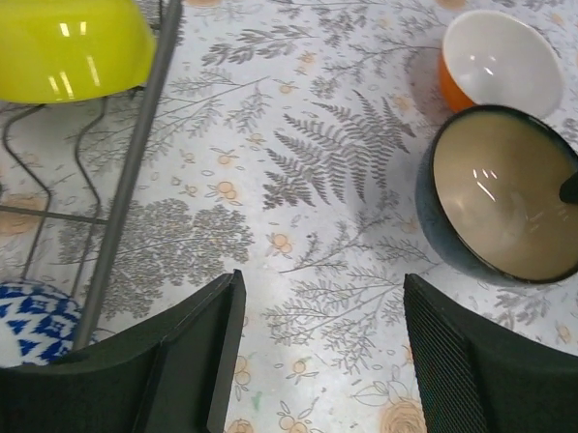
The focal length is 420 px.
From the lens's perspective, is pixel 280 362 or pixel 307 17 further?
pixel 307 17

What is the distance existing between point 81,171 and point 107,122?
0.045 metres

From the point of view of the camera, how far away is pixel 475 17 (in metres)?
0.362

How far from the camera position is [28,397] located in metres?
0.049

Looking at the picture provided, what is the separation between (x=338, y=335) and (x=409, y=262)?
0.084 meters

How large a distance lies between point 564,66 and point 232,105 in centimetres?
36.7

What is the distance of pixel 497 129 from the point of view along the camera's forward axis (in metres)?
0.280

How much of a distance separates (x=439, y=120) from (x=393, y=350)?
0.217m

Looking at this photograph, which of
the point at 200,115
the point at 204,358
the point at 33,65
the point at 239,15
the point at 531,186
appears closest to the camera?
the point at 204,358

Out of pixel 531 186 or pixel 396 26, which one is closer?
pixel 531 186

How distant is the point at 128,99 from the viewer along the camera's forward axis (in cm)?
34.7

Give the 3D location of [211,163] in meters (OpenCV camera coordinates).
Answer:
(-0.060, -0.041, 0.337)

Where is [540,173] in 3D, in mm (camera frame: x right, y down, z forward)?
(179, -31, 280)

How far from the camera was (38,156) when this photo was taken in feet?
1.052

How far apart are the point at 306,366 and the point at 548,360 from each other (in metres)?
0.242

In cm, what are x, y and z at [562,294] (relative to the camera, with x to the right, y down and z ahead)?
(23.6, 6.7, 33.6)

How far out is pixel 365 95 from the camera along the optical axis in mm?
381

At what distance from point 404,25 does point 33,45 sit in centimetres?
32.9

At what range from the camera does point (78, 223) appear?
307 millimetres

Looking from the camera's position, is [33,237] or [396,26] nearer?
[33,237]

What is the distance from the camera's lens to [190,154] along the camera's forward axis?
337 millimetres

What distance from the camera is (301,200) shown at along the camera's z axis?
0.335m

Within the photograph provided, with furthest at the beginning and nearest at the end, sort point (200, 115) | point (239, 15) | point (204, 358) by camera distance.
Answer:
point (239, 15) → point (200, 115) → point (204, 358)
